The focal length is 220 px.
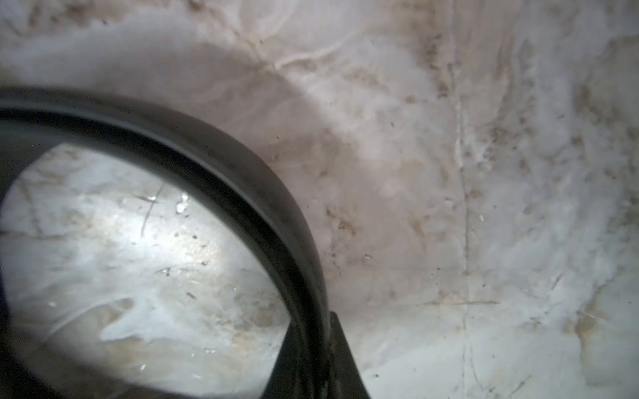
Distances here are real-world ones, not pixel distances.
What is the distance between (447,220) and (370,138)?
0.05 meters

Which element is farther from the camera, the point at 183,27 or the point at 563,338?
the point at 563,338

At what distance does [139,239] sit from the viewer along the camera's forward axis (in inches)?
3.15

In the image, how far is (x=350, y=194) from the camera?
0.09 meters

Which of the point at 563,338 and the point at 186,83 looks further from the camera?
the point at 563,338

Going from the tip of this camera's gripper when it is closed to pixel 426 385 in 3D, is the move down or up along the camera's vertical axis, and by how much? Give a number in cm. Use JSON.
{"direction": "down", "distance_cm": 4.4}

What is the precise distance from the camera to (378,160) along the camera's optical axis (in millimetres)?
84

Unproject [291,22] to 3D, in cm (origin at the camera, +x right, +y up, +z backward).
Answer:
(-0.7, 5.1, -6.9)

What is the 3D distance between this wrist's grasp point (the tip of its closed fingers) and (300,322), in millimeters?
35

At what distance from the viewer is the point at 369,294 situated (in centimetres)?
10.0

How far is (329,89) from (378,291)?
0.08m

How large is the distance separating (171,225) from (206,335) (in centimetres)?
4.7

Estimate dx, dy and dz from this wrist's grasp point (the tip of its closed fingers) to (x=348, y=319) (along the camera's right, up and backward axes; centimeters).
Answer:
(1.5, -0.1, -0.7)

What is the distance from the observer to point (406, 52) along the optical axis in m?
0.07

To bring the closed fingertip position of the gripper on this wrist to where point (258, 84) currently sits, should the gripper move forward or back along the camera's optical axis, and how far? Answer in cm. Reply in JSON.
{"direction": "back", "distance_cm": 2.3}

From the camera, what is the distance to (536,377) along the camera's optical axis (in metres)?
0.13

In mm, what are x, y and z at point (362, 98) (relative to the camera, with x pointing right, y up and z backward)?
(17, 32, -78)

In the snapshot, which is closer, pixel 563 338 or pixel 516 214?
pixel 516 214

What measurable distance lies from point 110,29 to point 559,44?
14.9cm

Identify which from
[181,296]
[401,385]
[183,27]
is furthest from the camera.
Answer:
[401,385]

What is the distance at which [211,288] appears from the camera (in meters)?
0.09

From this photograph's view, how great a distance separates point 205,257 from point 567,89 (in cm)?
15.3

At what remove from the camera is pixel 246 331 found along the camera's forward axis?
9.6cm

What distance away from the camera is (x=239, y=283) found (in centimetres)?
9.0

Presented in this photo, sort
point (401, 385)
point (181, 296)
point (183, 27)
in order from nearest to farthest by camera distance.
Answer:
1. point (183, 27)
2. point (181, 296)
3. point (401, 385)

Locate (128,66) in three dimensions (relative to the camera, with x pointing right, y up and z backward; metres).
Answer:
(-0.055, 0.037, -0.066)

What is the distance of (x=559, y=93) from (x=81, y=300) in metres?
0.20
